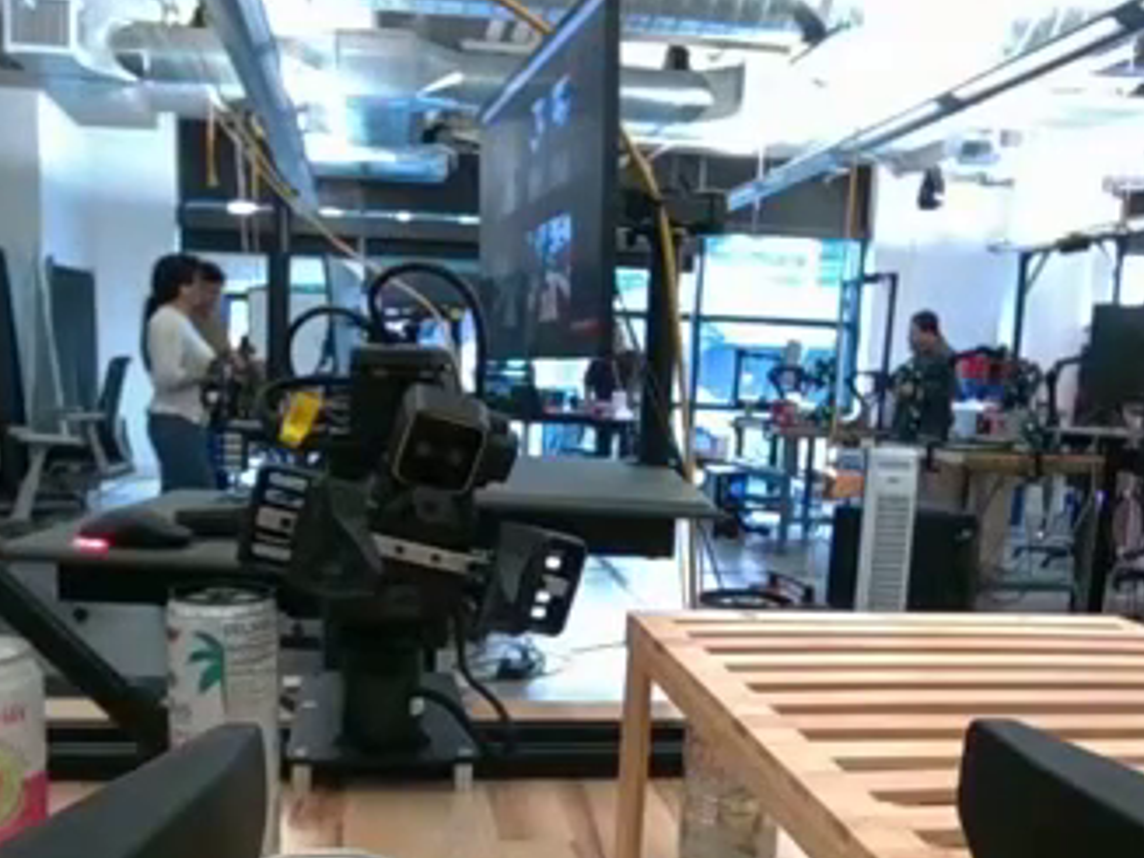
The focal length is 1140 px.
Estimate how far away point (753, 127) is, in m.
5.498
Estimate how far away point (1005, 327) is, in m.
5.529
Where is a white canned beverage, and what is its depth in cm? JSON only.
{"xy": [222, 618], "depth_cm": 57.4}
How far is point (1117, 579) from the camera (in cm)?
493.3
